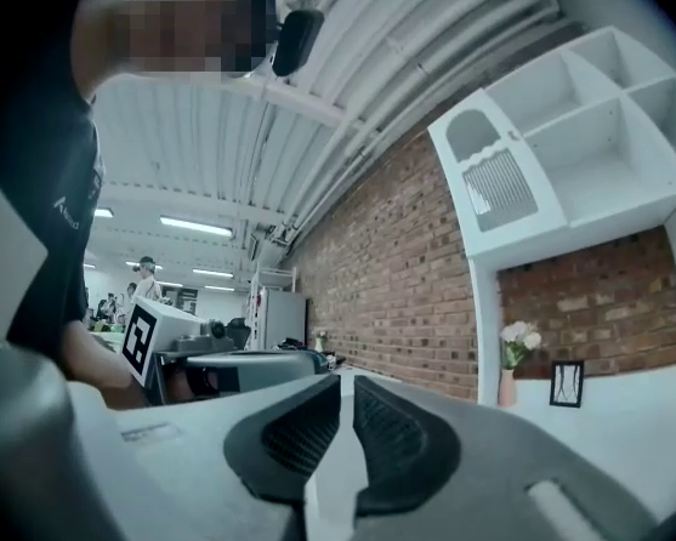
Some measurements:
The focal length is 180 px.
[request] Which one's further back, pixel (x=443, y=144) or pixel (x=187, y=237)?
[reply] Pixel (x=187, y=237)
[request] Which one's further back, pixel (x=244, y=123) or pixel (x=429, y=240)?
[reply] Pixel (x=244, y=123)
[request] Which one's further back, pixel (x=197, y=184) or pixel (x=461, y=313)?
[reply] Pixel (x=197, y=184)
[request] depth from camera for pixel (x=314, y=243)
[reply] 268 cm
